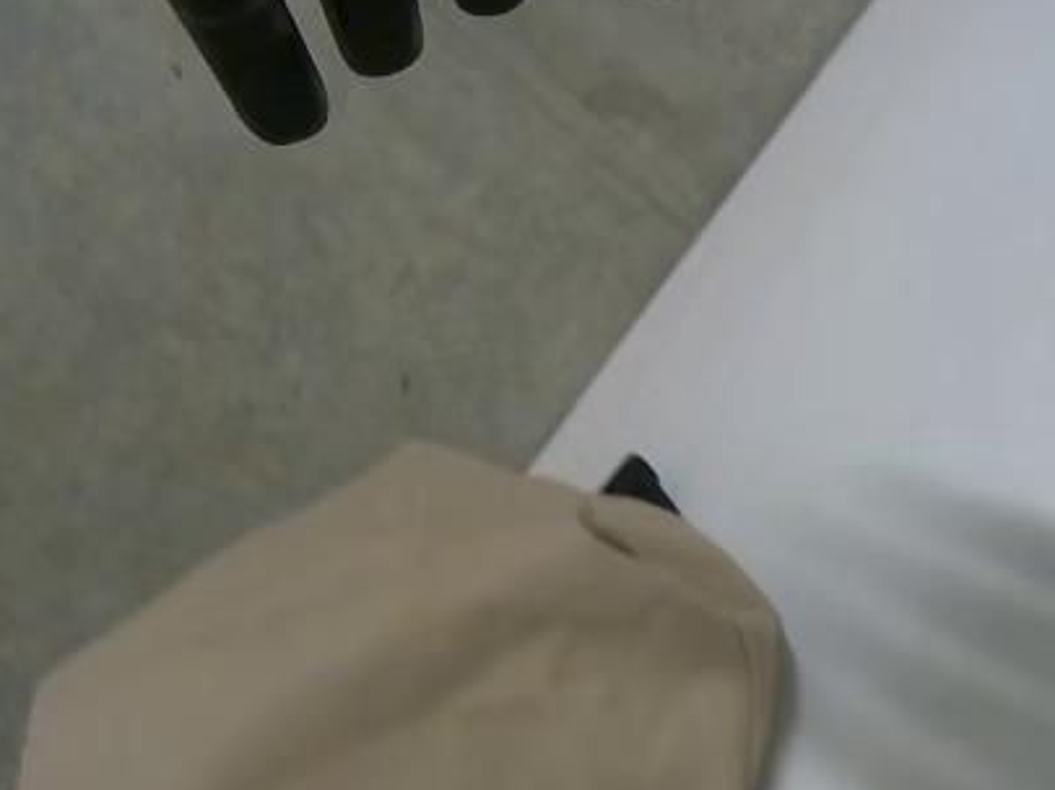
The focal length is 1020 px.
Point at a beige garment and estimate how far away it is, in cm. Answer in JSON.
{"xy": [440, 731], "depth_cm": 27.9}
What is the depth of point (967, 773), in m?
0.255
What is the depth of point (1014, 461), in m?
0.313
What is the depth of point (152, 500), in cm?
61.5
